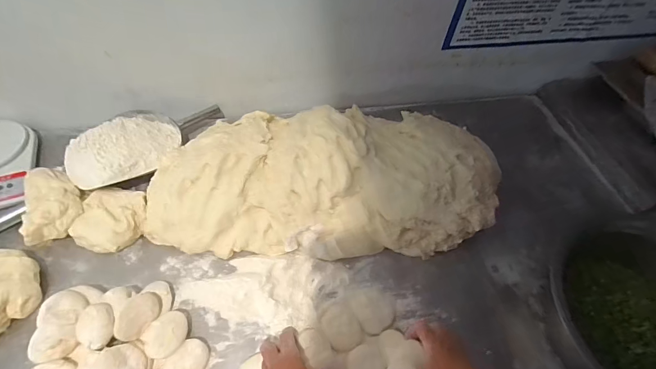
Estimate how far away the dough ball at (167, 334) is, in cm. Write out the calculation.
Edge pixels: (144, 352), (188, 318)
True span: about 8.4 cm
Span in pixels = sqrt((188 - 144)^2 + (352 - 318)^2) = 56 px
Focal length: about 320 px
Distance from the camera = focal length * true span / span in pixels = 320 * 8.4 / 56 = 48.0 cm
